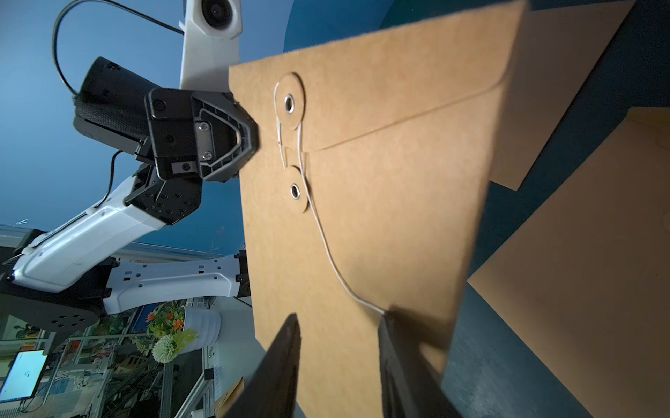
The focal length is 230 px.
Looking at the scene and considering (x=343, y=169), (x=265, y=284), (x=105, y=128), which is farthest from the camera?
(x=105, y=128)

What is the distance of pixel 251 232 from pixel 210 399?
2.713 ft

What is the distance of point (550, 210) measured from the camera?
0.272 metres

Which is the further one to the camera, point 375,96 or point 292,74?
point 292,74

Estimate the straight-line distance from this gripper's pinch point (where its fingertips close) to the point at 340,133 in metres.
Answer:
0.074

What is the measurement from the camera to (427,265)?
7.6 cm

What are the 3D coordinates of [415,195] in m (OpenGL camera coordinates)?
(0.025, 0.000, -0.074)

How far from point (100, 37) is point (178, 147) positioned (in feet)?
1.623

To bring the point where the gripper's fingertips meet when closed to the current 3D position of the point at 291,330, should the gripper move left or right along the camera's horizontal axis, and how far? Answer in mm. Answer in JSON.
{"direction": "left", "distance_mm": 17}

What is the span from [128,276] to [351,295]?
0.436 m

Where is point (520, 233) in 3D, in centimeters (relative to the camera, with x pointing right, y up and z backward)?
(22.4, -4.3, -28.6)

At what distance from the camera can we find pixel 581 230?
0.814 feet

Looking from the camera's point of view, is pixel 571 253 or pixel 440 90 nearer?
pixel 440 90

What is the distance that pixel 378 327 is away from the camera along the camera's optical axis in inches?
3.79

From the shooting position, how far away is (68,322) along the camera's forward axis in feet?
1.108

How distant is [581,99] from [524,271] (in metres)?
0.204

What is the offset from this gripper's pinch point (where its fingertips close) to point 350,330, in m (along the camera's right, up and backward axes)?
(0.007, -0.010, -0.018)

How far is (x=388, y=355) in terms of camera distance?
8.3 centimetres

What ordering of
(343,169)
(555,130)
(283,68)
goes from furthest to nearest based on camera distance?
(555,130) → (283,68) → (343,169)

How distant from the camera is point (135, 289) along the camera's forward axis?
0.370 metres

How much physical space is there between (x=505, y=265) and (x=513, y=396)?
128 mm

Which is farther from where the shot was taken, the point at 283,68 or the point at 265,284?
the point at 265,284

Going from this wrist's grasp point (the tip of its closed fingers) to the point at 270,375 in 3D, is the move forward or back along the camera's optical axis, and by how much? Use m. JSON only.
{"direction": "back", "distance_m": 0.026}

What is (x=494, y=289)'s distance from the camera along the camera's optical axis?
0.948 feet

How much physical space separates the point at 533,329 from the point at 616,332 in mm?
61

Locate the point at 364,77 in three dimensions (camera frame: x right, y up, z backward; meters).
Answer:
(0.010, 0.037, -0.079)

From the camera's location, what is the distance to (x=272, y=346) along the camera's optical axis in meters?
0.081
